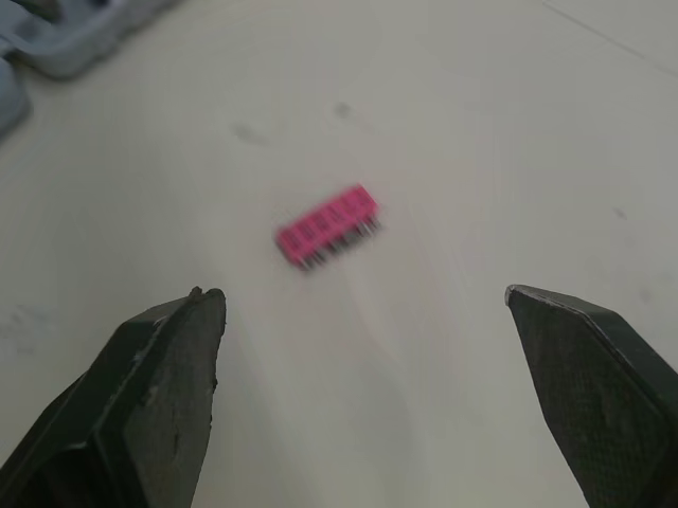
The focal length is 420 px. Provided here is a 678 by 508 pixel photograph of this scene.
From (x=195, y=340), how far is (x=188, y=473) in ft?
0.075

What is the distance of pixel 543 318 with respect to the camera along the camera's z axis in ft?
0.274

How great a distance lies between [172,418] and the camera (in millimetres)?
65

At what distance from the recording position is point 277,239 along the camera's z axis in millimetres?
192

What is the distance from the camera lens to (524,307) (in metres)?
0.092

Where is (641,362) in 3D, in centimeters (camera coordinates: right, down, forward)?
(4.5, 1.6, 6.0)

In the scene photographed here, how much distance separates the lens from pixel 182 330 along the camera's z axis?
0.236ft

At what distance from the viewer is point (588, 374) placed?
0.068m

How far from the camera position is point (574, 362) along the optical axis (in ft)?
0.236

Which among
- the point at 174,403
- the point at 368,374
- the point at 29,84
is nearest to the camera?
the point at 174,403

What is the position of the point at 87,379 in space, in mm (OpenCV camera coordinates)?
(-35, 17, 57)

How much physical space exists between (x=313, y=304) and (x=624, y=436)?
0.136 meters

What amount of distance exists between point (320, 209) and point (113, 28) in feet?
0.498

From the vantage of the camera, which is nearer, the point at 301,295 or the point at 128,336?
the point at 128,336

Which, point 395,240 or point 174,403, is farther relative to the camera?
point 395,240

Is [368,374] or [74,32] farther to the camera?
[74,32]

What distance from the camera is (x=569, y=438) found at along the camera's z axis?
0.243ft

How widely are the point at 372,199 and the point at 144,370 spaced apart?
0.508 feet

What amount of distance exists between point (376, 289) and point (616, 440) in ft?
0.427

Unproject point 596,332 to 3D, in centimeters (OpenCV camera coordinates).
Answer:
(4.2, 1.3, 6.7)

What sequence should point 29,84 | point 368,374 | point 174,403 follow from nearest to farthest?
point 174,403
point 368,374
point 29,84

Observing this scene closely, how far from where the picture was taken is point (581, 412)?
70mm

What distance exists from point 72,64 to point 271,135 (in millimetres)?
111
